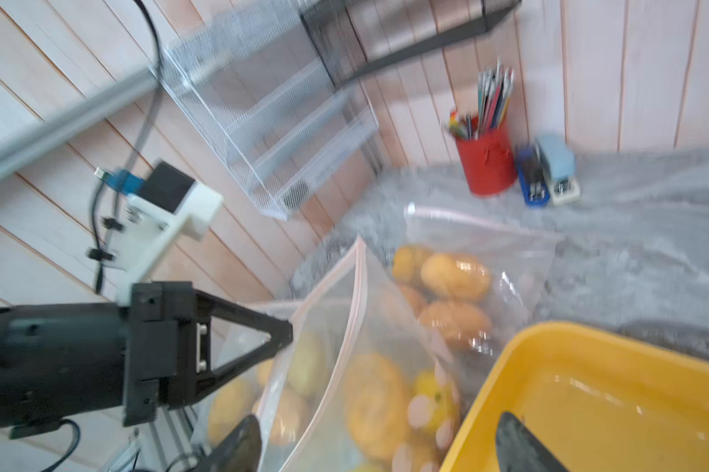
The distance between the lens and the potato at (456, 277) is 393 millimeters.
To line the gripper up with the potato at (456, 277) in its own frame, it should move 96 millimeters to the right and 106 millimeters down.
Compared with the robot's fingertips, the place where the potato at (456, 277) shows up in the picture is higher.
